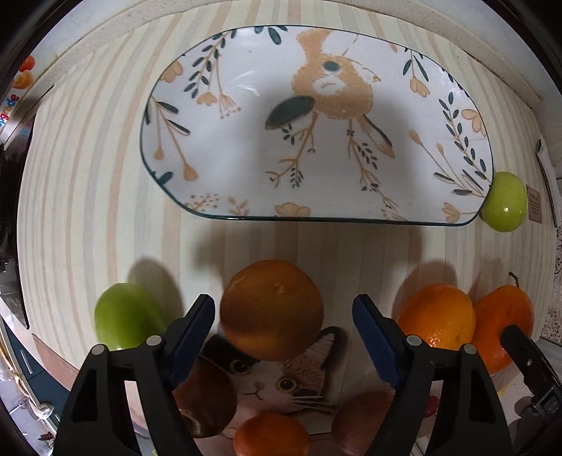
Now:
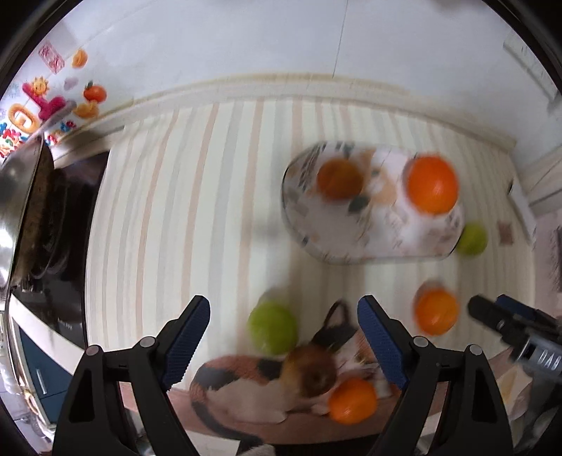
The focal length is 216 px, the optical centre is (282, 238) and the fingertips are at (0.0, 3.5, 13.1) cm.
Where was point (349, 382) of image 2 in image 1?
[265, 416]
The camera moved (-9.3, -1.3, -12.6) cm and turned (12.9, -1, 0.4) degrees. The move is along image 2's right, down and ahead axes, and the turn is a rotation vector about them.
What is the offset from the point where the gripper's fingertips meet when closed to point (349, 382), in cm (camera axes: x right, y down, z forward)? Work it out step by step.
In image 1: (265, 416)
Lens distortion: too large to triangulate
Depth by eye ≈ 21.4 cm
Right of the camera ≈ 8.3 cm
Down from the camera ≈ 17.8 cm
From the fingertips = (right, down, depth) - fingertips = (8.3, 17.8, 21.4) - (0.0, 3.5, 13.1) = (8.3, 14.3, 8.3) cm
If I closed now, would that point be between the fingertips? no
